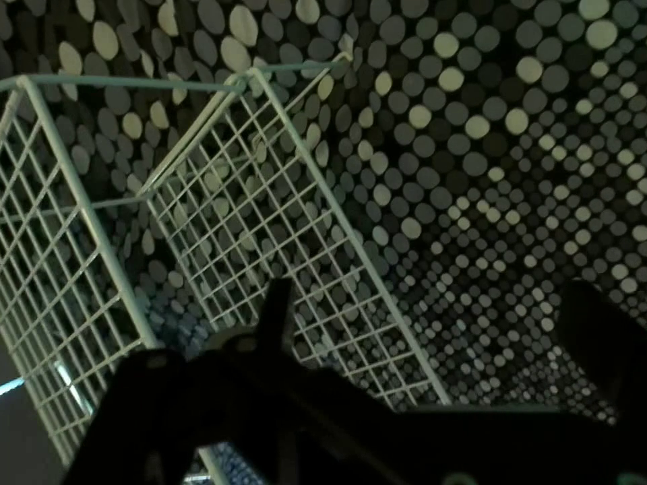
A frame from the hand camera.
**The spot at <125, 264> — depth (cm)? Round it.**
98 cm.

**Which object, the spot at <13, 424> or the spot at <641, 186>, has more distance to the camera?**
The spot at <13, 424>.

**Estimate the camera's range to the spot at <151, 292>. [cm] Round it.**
95 cm.

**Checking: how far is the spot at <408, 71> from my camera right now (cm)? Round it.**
49 cm.

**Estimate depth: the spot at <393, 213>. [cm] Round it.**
53 cm.

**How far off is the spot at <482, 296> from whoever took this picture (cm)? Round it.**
51 cm.

